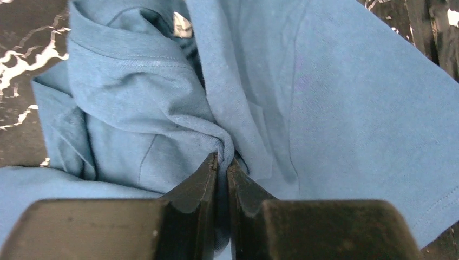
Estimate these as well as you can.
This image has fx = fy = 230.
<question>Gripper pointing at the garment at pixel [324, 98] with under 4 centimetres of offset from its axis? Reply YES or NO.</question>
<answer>NO</answer>
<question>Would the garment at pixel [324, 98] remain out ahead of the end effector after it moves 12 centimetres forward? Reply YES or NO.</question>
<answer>NO</answer>
